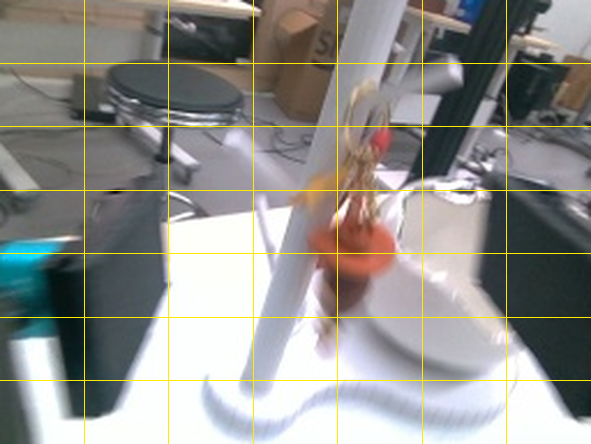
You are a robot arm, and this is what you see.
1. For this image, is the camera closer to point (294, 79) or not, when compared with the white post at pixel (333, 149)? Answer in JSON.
{"answer": false}
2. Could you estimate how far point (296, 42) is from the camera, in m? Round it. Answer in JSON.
{"answer_m": 2.6}
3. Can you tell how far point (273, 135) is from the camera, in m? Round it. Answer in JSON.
{"answer_m": 2.4}
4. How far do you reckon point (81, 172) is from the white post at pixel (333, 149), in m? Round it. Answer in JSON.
{"answer_m": 1.7}
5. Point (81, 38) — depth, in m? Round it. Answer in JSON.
{"answer_m": 1.7}
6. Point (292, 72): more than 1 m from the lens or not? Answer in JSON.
{"answer": true}
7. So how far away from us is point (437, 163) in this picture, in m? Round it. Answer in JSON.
{"answer_m": 1.5}
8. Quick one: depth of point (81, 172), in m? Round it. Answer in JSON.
{"answer_m": 1.7}
